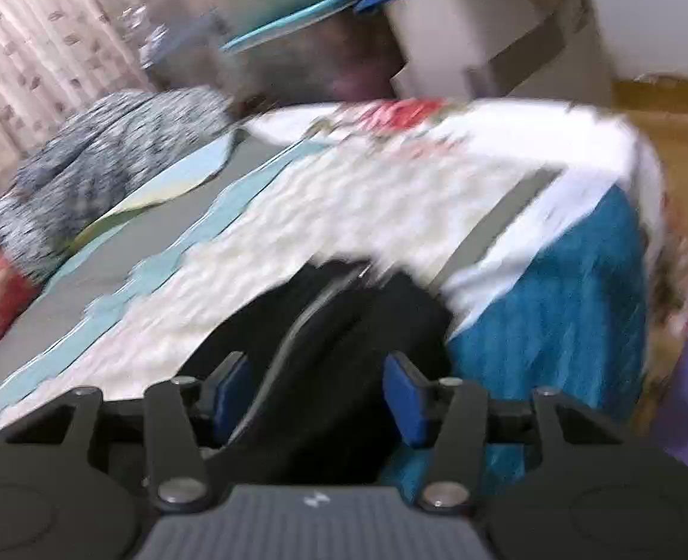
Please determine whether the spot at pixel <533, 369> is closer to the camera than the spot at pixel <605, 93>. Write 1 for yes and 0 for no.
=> 1
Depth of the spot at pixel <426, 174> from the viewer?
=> approximately 29.4 cm
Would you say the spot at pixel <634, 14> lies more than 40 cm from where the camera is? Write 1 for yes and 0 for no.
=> 1
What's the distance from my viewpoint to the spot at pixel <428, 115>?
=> approximately 38.6 cm
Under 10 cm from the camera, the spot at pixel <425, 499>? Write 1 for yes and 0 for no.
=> 1
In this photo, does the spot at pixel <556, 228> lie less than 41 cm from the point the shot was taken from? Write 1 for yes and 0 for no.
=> 1
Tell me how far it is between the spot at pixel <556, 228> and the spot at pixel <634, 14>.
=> approximately 122.2 cm
